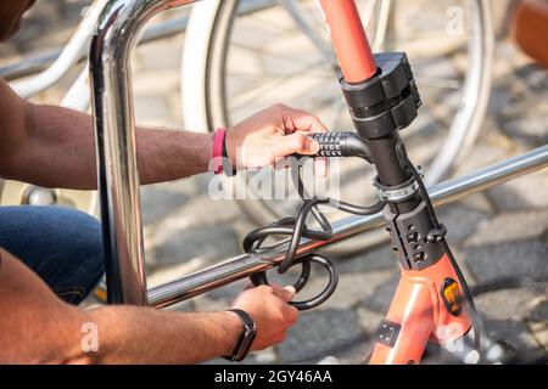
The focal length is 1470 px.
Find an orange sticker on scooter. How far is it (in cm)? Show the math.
Pixel: (452, 297)
Endpoints: (447, 278), (457, 315)
Size in the image = sqrt((457 - 447)^2 + (315 - 278)^2) = 38 px
True size ≈ 5.0 cm
Depth = focal length * true size / size in the image = 1470 * 5.0 / 38 = 193.4 cm
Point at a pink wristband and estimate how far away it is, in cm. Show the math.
Pixel: (218, 150)
Endpoints: (217, 173), (219, 128)
Size in the image = sqrt((219 - 217)^2 + (173 - 128)^2) = 45 px
True size ≈ 6.1 cm
Depth = focal length * true size / size in the image = 1470 * 6.1 / 45 = 199.3 cm
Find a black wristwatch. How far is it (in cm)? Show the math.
Pixel: (244, 337)
Endpoints: (239, 361), (246, 313)
Size in the image = sqrt((246 - 239)^2 + (361 - 313)^2) = 49 px
True size ≈ 5.9 cm
Depth = focal length * true size / size in the image = 1470 * 5.9 / 49 = 177.0 cm
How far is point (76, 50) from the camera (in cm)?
254.8
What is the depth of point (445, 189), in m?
2.09
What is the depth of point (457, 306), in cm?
194.8
